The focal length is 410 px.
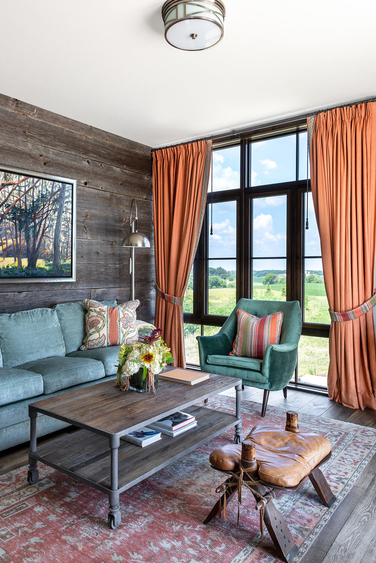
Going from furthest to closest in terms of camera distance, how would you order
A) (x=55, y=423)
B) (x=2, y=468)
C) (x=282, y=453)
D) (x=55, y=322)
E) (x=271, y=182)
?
1. (x=271, y=182)
2. (x=55, y=322)
3. (x=55, y=423)
4. (x=2, y=468)
5. (x=282, y=453)

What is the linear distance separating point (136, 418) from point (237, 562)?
2.39ft

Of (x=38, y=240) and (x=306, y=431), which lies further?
(x=38, y=240)

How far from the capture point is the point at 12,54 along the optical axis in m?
2.89

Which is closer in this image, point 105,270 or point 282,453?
point 282,453

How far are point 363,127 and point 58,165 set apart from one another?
2821mm

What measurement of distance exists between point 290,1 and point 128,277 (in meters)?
3.21

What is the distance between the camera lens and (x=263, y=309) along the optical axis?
153 inches

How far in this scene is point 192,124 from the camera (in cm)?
432

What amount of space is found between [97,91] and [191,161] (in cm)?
145

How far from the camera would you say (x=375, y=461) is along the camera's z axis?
2516 millimetres

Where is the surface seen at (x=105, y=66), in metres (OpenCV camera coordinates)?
(-0.62, -1.61, 3.05)

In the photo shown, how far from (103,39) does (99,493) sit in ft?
9.12

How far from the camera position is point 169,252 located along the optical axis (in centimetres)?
485

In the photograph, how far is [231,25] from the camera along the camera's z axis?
99.4 inches

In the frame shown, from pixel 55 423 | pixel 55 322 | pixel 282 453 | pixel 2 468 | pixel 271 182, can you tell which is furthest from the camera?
pixel 271 182

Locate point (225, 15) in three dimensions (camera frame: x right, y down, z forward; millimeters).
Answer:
(217, -1558, 2383)

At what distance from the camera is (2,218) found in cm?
348

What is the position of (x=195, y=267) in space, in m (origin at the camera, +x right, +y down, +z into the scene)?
(0.08, -0.16, 4.90)

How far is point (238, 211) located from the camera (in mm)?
4513

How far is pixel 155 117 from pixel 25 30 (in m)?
1.66

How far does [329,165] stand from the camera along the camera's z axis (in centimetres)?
368

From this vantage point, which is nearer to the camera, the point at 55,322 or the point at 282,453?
the point at 282,453
